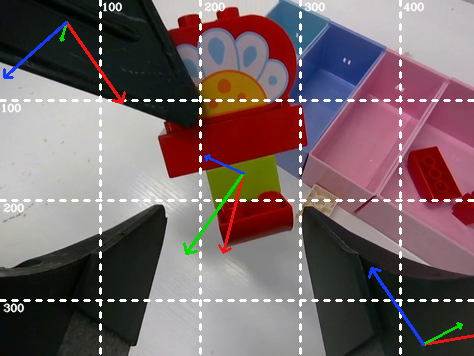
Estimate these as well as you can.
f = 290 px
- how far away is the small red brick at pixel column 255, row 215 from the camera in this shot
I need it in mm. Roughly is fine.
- 132 mm
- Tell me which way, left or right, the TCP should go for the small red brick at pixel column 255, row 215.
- right
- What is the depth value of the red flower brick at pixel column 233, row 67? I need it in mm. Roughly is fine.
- 117 mm
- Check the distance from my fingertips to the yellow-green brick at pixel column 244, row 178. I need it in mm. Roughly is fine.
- 25 mm
